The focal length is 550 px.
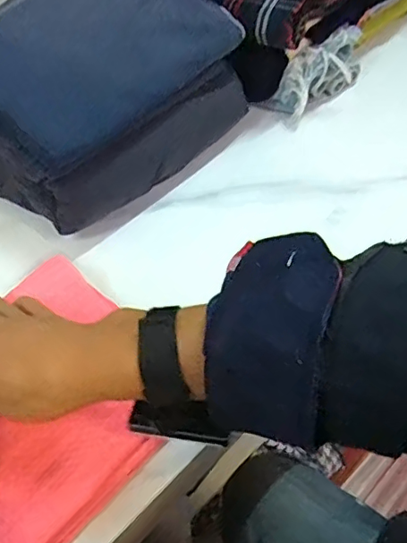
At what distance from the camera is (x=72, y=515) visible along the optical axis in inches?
14.58

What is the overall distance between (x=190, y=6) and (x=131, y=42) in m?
0.076

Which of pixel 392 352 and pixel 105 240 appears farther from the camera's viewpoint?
pixel 105 240

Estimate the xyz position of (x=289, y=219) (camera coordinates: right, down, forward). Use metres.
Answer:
(0.092, -0.054, 0.599)

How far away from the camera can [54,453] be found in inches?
15.71

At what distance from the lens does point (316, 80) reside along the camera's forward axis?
680mm

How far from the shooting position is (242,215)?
0.595m

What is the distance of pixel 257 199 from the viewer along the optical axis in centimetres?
60.1

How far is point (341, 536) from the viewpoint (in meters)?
0.581

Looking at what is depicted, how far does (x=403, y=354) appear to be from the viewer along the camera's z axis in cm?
27.9

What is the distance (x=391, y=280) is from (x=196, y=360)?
0.390 feet

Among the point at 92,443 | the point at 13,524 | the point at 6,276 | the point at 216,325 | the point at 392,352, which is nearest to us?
the point at 392,352

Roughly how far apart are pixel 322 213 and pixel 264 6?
232 mm

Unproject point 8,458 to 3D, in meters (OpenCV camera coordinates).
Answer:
(-0.146, 0.140, 0.401)

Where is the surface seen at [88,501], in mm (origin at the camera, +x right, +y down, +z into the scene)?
(-81, 162, 378)

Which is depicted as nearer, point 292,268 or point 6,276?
point 292,268

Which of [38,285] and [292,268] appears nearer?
[292,268]

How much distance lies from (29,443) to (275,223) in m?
0.336

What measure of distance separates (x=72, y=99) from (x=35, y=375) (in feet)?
0.975

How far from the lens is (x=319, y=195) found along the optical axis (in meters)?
0.602

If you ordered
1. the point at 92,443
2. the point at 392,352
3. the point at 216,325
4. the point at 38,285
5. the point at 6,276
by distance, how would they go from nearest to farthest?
the point at 392,352, the point at 216,325, the point at 92,443, the point at 38,285, the point at 6,276

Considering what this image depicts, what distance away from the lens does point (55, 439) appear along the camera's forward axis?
1.335 feet

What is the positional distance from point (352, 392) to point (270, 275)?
0.076 metres
